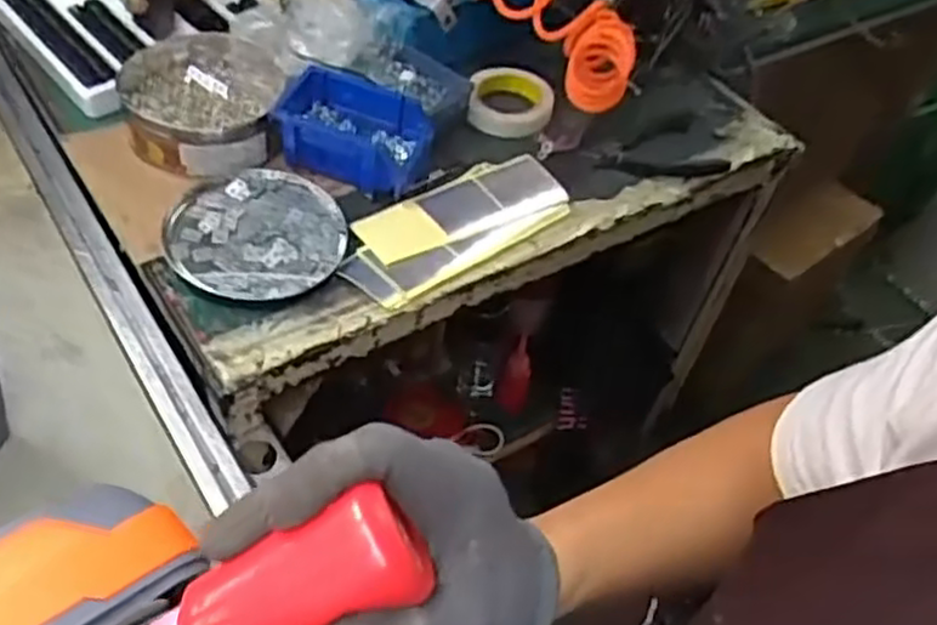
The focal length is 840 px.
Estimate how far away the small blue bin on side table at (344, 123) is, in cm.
93.5
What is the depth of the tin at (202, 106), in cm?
97.4
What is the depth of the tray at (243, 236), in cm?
88.7
